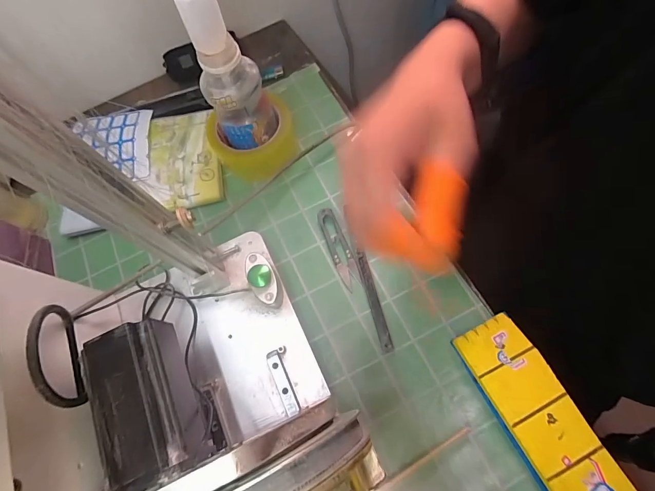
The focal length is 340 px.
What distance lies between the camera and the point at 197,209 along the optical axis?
0.430 metres

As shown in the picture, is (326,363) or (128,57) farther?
(128,57)

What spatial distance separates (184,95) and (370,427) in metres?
0.484

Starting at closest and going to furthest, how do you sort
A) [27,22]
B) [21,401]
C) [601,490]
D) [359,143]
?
1. [359,143]
2. [21,401]
3. [601,490]
4. [27,22]

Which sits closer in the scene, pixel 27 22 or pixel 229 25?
pixel 27 22

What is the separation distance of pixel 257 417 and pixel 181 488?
0.196 m

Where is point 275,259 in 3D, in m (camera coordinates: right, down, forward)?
(-0.061, 0.017, 0.402)

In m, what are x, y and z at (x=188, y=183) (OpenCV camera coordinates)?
(-0.176, -0.079, 0.430)

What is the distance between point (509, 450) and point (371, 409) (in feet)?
0.424

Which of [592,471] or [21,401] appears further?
[592,471]

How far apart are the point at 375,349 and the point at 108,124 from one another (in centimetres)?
46.6

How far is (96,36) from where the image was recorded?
0.458 m

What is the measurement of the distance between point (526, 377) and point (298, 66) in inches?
19.07

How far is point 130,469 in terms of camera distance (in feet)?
0.727

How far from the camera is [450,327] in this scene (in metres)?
0.354

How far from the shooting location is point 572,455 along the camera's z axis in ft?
0.936

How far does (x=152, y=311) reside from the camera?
1.212 feet

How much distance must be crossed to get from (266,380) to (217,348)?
2.42 inches

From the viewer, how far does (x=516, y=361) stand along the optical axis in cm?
31.4

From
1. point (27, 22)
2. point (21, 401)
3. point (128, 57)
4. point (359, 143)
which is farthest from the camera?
point (128, 57)

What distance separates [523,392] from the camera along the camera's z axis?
1.000ft

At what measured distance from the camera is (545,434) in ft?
0.961

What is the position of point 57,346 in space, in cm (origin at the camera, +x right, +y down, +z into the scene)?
(-22.1, 8.3, 28.0)
